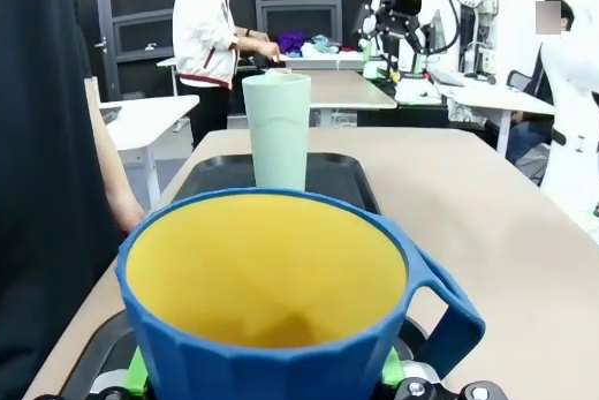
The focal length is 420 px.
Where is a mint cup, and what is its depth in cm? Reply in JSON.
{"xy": [277, 97], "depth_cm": 48.3}
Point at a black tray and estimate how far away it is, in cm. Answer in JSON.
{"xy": [335, 176], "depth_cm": 61.8}
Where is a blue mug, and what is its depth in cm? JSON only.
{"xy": [266, 297], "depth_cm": 14.4}
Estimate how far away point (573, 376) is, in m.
0.243
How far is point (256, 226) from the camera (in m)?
0.135
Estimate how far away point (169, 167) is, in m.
3.214
